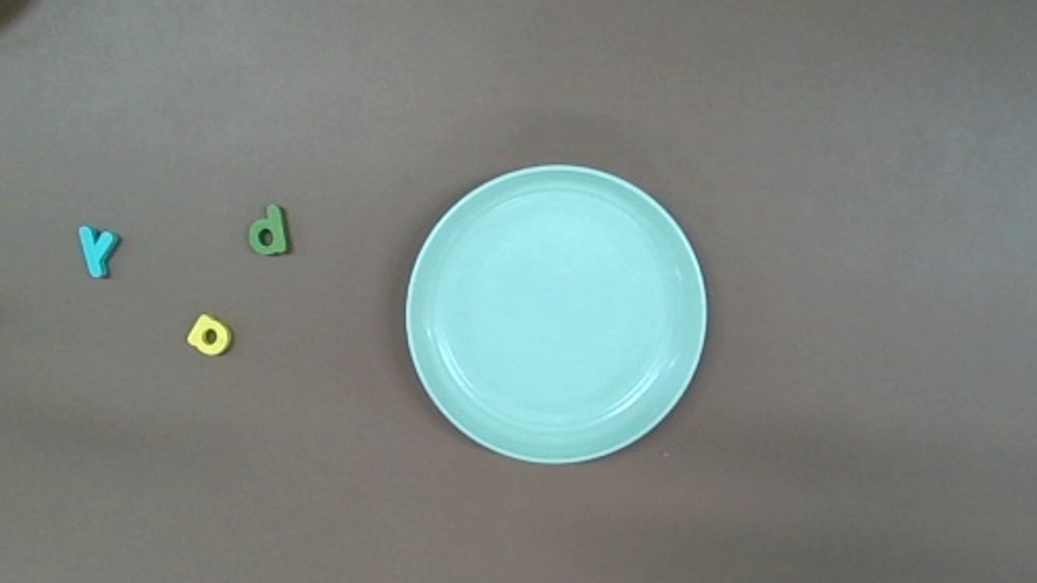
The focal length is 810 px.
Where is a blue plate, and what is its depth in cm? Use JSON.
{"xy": [554, 305], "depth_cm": 55.4}
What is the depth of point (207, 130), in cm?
53.7
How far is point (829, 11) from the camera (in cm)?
51.8
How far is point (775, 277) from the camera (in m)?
0.553
